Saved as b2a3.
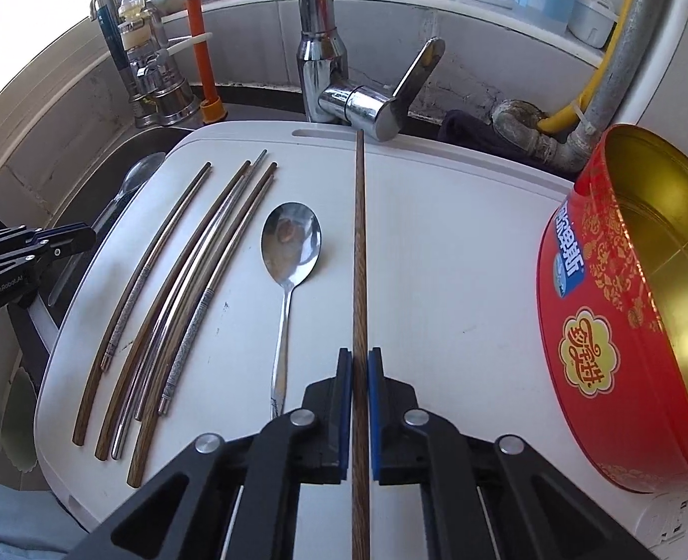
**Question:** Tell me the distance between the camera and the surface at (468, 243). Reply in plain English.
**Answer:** It's roughly 18 cm from the lens.

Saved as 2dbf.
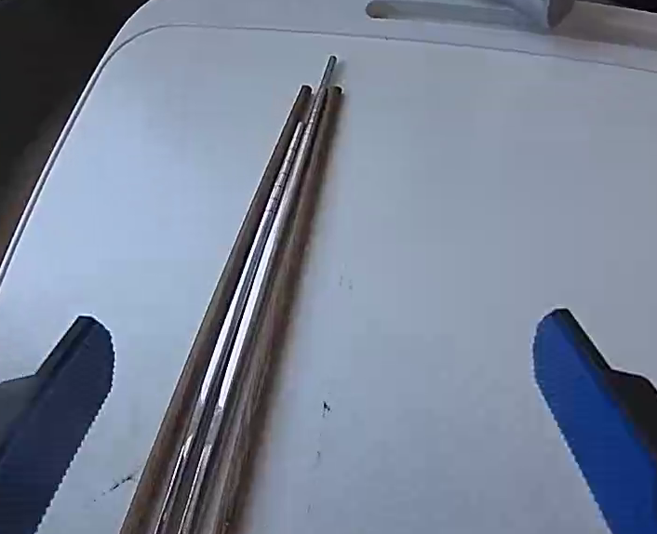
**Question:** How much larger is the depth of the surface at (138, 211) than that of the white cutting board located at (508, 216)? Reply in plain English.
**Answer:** My estimate is 3 cm.

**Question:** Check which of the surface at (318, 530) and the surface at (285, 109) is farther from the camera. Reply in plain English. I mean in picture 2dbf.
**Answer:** The surface at (285, 109) is further away.

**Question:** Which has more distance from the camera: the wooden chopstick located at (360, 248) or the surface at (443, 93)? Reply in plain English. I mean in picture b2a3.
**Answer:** The surface at (443, 93) is further.

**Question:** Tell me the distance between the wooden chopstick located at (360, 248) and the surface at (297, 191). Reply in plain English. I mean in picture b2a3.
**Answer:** My estimate is 8 cm.

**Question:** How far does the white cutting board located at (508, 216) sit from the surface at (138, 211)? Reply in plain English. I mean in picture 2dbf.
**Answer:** Roughly 14 cm in a straight line.

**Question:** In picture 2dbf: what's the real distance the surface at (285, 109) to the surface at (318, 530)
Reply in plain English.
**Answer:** 16 cm or so.

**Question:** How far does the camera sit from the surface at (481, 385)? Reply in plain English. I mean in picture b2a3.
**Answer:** About 14 cm.

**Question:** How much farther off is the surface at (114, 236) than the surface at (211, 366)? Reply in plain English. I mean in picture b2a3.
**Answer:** It's 6 cm deeper.

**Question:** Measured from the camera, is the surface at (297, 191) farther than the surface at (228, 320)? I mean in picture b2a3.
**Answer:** yes

